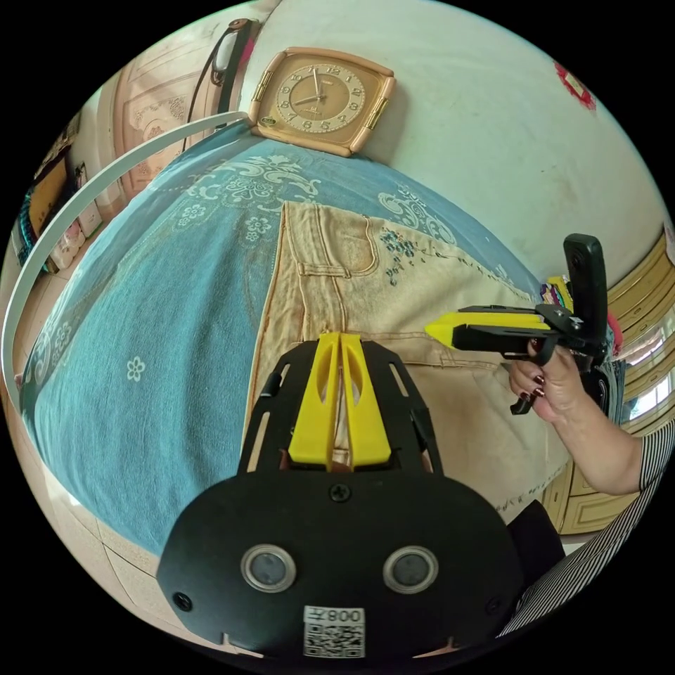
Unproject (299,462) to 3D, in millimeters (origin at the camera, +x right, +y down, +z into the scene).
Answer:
(-14, 41, 60)

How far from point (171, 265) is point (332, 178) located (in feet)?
1.442

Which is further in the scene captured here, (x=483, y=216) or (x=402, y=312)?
(x=483, y=216)

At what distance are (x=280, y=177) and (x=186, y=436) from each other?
51.4 cm

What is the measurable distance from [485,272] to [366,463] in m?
0.612

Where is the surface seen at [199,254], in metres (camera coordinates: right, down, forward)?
(-0.195, -0.122, 0.216)

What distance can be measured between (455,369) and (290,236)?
31.0 cm

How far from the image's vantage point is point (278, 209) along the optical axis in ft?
0.983

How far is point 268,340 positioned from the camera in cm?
20.2

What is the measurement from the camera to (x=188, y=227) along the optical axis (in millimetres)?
225

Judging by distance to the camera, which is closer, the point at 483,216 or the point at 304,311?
the point at 304,311

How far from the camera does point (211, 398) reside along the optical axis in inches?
6.46

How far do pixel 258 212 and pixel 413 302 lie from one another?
30.2 centimetres

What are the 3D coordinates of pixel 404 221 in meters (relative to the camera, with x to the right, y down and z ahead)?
(0.162, -0.305, 0.429)

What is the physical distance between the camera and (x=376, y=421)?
7.2cm

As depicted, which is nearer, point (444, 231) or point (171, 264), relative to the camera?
point (171, 264)

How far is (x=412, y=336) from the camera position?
0.260m

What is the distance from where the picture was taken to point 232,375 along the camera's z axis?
180mm

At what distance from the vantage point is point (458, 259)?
16.08 inches

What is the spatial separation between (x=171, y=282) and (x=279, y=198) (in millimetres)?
259

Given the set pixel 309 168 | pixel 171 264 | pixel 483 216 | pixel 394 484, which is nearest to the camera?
pixel 394 484

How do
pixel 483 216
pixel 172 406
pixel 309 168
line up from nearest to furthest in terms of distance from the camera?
pixel 172 406, pixel 309 168, pixel 483 216

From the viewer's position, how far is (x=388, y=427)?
0.070 metres
